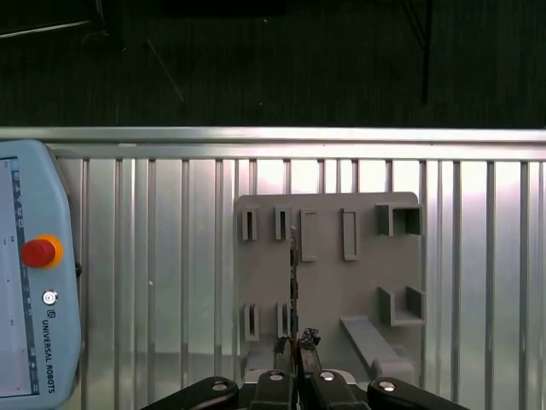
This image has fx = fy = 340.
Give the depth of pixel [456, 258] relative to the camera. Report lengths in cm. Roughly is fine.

39 cm

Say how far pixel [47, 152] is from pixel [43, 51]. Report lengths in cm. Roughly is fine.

114 cm

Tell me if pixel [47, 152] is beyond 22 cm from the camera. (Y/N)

Y

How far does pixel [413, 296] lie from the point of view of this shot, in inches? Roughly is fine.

14 in

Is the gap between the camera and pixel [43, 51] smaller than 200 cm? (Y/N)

Y

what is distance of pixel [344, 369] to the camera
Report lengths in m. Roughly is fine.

0.39 m

